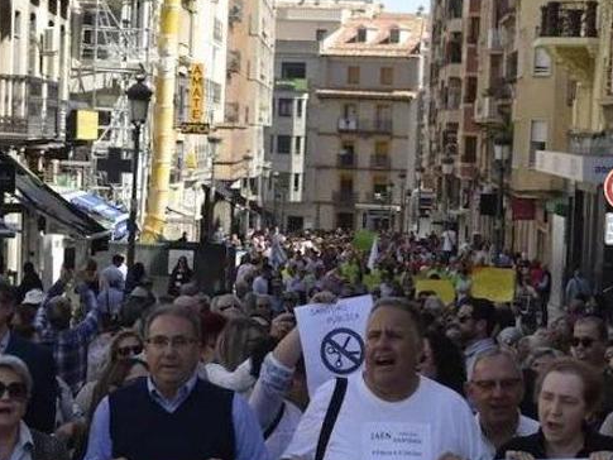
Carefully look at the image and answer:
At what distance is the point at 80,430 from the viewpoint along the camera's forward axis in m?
10.0

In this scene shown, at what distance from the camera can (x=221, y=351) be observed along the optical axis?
1203 cm

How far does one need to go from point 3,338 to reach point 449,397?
370 centimetres

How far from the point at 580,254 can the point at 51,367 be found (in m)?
44.8

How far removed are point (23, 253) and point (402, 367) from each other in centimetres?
3704

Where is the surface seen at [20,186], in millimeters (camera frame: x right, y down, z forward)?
(-4719, -719, 38877)

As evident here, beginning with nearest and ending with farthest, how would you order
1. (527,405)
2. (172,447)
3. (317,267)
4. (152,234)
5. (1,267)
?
(172,447)
(527,405)
(1,267)
(317,267)
(152,234)

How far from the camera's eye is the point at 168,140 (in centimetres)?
7511

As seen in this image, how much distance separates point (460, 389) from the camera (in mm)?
11093

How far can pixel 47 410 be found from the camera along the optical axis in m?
10.2

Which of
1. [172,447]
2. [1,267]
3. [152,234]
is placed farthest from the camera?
[152,234]

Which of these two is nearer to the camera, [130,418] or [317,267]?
[130,418]

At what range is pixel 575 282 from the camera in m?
37.5

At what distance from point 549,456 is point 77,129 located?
3625 cm

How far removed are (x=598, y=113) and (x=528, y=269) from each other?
6124 mm

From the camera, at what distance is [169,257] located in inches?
1633

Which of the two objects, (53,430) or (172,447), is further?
(53,430)

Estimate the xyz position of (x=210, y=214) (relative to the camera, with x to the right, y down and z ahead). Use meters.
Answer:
(-2.30, -0.38, 56.40)

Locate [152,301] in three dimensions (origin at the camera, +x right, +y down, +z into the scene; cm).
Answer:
(-140, 65, 2134)

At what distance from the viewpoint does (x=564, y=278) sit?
5500 cm

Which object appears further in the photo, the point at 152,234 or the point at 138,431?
the point at 152,234

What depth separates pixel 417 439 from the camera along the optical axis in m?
7.70

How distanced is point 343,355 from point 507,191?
64344mm
